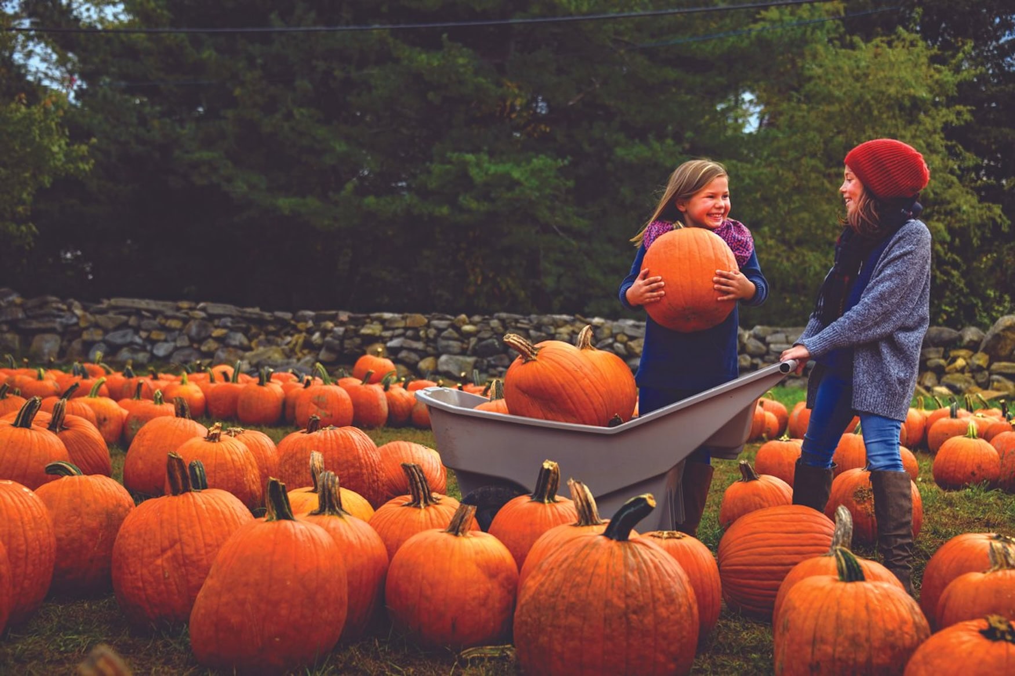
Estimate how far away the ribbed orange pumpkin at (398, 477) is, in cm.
401.8
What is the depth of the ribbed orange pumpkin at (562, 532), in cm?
244.3
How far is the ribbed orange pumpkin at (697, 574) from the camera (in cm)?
255.3
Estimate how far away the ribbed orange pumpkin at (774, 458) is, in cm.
473.8
